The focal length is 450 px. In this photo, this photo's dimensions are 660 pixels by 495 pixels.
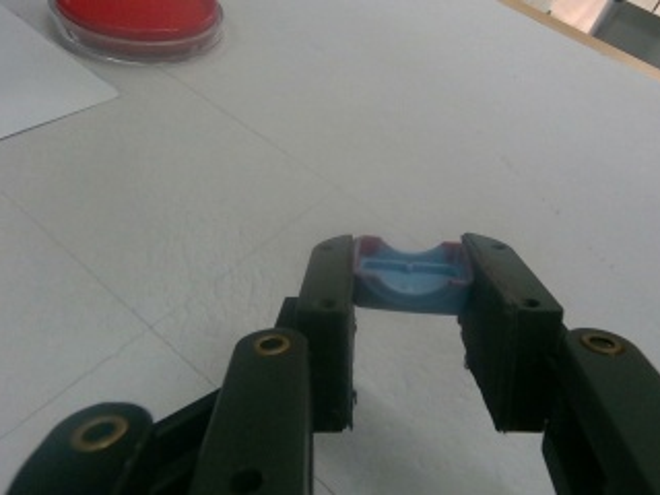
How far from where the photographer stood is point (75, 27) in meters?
0.215

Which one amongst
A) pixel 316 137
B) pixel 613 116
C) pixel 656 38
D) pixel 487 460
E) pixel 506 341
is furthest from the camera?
pixel 656 38

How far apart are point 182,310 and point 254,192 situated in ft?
0.191

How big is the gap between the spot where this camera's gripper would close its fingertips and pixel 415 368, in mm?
45

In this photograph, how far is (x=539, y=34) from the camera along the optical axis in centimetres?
34.5

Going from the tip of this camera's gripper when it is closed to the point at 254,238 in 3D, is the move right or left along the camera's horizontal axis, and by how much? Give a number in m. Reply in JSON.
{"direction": "left", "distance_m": 0.046}

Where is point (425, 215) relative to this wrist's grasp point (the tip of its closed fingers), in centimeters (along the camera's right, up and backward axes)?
(2.3, 2.2, -7.8)

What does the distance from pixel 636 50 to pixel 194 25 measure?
5.285 ft

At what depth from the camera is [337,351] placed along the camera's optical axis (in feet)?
0.214

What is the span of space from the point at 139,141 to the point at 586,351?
0.593ft

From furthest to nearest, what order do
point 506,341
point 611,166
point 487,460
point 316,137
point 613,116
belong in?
point 613,116
point 611,166
point 316,137
point 487,460
point 506,341

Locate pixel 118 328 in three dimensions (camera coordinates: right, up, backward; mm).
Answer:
(-62, -24, -137)

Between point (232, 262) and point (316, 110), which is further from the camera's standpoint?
point (316, 110)

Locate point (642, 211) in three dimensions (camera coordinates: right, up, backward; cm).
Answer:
(16.2, 1.9, -21.8)

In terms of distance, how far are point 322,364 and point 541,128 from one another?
24.1 cm

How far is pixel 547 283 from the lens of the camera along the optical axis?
0.574 feet

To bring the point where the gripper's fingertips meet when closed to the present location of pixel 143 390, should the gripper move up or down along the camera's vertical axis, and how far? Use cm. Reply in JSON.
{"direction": "down", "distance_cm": 3.1}

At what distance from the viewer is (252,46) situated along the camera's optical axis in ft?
0.825

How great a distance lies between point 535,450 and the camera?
130mm

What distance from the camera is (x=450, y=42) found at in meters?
0.304

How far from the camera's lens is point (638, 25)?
4.316 ft

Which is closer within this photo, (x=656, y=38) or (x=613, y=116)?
(x=613, y=116)

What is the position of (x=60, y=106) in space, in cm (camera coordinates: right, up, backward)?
(-11.1, 5.9, -19.4)

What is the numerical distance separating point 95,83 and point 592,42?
0.434m

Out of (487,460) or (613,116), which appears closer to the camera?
(487,460)

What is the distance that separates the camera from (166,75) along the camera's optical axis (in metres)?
0.221

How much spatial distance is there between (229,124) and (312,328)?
160 mm
